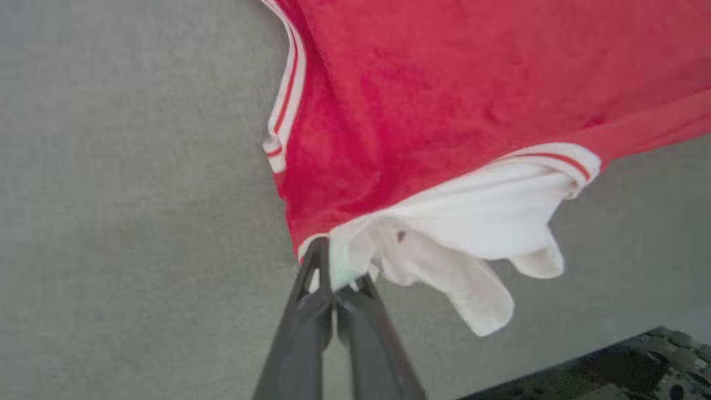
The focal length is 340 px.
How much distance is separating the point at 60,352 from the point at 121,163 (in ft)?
0.411

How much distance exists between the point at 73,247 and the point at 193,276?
7.4 cm

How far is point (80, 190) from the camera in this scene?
7.71 inches

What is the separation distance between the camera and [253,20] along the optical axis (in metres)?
0.211

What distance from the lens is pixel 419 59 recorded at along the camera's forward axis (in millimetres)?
219

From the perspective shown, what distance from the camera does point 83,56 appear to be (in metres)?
0.205

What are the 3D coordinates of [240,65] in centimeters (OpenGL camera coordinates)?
(-7.3, 8.6, -20.9)

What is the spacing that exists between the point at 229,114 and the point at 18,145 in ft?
0.448

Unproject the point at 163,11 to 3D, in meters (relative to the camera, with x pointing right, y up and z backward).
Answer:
(-0.126, 0.124, -0.210)

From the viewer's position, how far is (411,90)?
0.716 feet

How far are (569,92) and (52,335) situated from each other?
0.362 metres

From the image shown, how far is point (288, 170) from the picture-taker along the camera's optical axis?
0.685 ft

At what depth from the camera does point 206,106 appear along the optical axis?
207mm

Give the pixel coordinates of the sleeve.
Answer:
(481, 233)

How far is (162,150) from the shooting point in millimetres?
203
